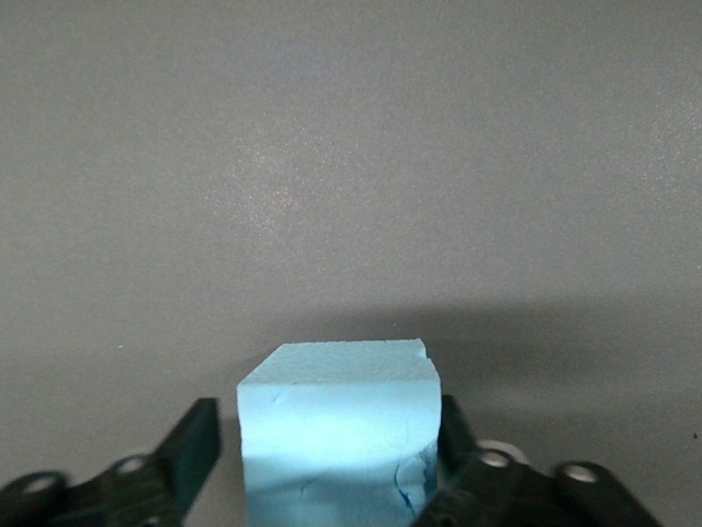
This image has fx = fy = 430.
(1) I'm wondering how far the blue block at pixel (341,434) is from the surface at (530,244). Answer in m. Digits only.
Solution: 0.105
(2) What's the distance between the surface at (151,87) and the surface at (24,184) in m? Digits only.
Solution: 0.070
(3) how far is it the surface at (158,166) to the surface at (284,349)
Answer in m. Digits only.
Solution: 0.094
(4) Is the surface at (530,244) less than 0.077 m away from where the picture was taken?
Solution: no
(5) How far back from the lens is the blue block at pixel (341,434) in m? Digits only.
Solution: 0.115
